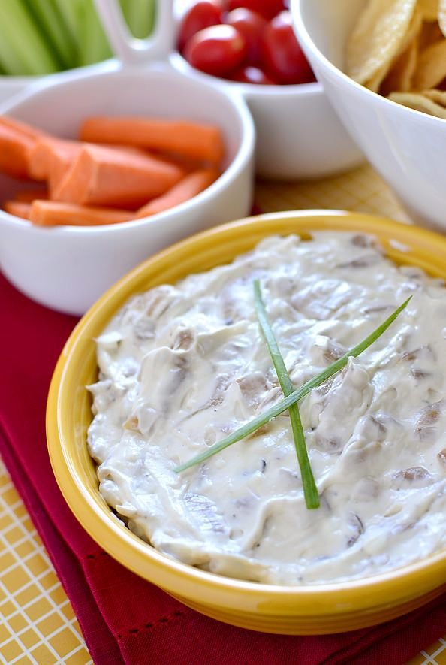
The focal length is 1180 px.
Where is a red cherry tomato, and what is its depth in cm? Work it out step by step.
Position in the image: (284, 52)
Edge pixels: (272, 19), (295, 83)
Apparent size = sqrt((295 - 272)**2 + (83 - 19)**2) = 68 px
True size ~ 2.8 cm
Depth = focal length * true size / apparent size = 1180 * 2.8 / 68 = 48.6 cm
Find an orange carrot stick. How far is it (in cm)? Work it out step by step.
Position in the image: (157, 135)
Edge pixels: (82, 125), (223, 146)
Apparent size = sqrt((223 - 82)**2 + (146 - 125)**2) = 143 px
True size ~ 6.0 cm
Depth = focal length * true size / apparent size = 1180 * 6.0 / 143 = 49.5 cm
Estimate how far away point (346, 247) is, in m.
0.436
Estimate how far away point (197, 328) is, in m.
0.411
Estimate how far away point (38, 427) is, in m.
0.434
